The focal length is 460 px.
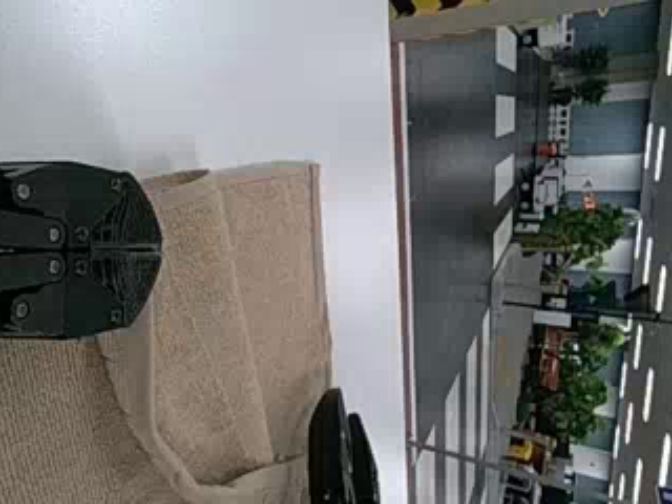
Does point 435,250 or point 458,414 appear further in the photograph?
point 458,414

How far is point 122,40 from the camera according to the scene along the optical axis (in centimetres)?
26.2

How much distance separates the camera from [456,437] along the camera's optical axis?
501.4 centimetres

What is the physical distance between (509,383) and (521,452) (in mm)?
1577

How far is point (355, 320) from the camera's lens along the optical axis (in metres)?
0.506

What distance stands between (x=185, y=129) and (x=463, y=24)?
2349 millimetres

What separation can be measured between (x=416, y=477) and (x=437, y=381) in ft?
2.787

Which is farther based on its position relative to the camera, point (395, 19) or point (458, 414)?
point (458, 414)

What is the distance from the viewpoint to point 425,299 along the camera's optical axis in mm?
3678

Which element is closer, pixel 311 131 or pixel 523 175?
pixel 311 131

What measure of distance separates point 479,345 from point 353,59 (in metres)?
5.881

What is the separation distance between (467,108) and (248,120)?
15.352 ft

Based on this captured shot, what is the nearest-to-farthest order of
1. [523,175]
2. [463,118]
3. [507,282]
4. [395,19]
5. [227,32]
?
[227,32] < [395,19] < [463,118] < [507,282] < [523,175]

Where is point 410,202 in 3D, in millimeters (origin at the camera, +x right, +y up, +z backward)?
(516, 347, -3221)

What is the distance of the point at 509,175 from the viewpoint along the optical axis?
24.314 feet

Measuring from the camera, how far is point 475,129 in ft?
16.421

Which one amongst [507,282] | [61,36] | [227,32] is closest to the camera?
[61,36]

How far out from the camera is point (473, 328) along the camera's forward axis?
18.085 ft

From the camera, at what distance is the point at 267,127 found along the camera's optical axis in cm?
36.2

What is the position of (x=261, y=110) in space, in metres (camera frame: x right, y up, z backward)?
(-0.059, 0.112, -0.354)

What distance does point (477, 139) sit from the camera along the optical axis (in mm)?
5181

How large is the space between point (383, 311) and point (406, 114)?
107.02 inches

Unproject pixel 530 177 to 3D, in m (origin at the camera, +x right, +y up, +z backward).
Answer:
(4.220, 1.631, -10.110)
